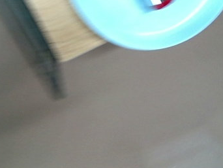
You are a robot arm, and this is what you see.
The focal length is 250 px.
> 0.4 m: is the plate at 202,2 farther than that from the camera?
no
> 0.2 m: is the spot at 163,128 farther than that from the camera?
yes
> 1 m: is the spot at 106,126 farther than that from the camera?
no
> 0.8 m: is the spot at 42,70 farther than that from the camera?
no
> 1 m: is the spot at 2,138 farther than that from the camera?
no
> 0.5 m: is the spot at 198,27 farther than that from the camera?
no
